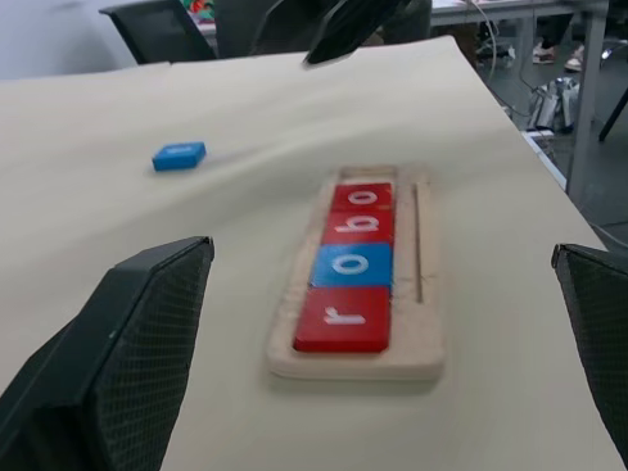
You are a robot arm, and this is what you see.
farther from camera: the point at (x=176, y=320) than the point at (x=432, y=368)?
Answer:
No.
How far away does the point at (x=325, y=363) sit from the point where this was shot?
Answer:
~16.8 centimeters.
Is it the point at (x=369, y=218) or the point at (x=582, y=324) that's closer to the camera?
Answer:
The point at (x=582, y=324).
